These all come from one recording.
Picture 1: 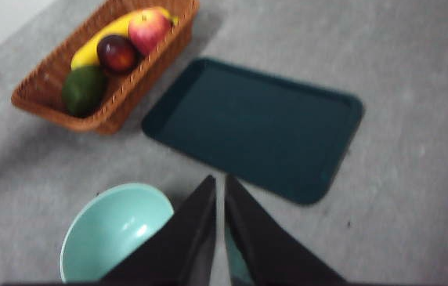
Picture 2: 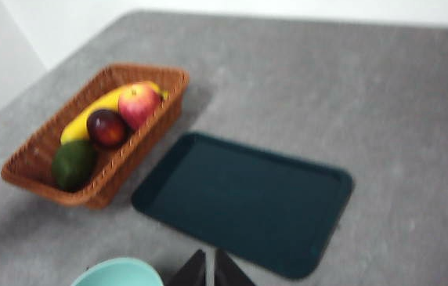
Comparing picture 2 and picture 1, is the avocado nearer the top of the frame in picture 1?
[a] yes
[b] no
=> a
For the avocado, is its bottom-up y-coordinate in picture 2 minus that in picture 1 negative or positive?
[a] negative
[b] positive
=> a
